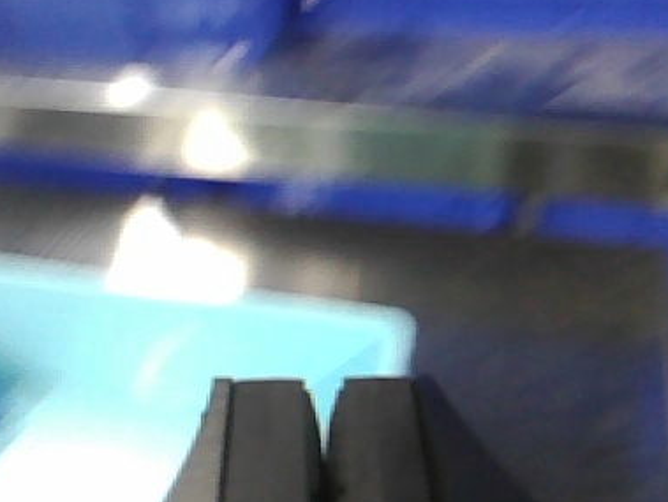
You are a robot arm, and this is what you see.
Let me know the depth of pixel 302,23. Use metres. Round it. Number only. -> 0.76
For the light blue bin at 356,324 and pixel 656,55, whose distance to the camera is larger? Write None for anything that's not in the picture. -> pixel 656,55
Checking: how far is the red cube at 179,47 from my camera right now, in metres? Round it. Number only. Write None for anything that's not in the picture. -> None
